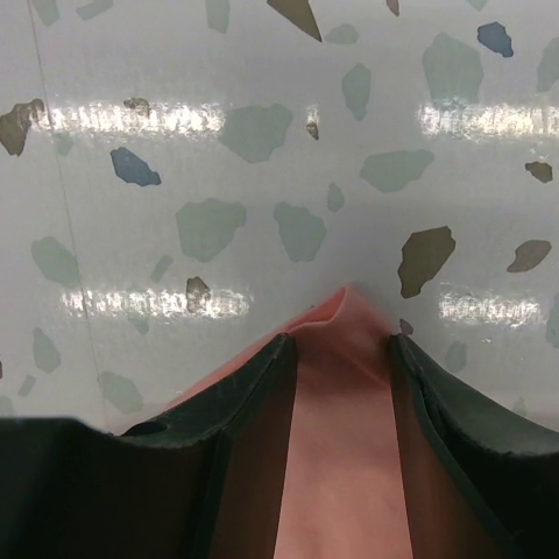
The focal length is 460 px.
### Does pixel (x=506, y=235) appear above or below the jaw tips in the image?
above

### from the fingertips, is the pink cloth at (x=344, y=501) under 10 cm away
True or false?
true

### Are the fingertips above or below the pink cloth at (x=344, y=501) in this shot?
above

